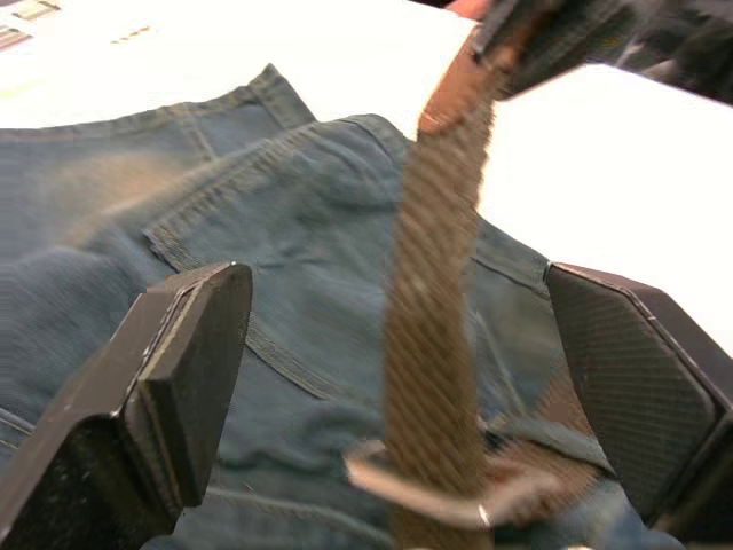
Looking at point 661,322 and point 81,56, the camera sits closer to point 661,322.
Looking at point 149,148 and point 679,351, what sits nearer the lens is point 679,351.
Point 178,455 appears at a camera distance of 0.065 m.
